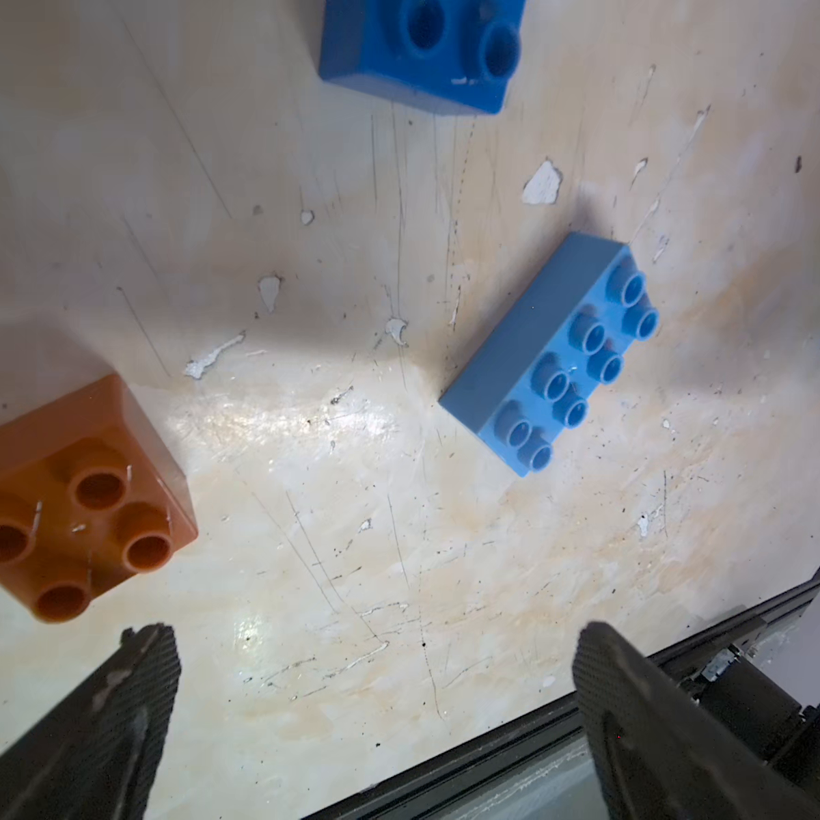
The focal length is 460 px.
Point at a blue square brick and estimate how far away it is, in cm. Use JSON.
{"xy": [567, 331], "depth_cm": 12.7}
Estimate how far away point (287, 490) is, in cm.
12.7
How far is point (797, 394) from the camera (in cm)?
28.4
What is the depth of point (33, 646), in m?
0.11
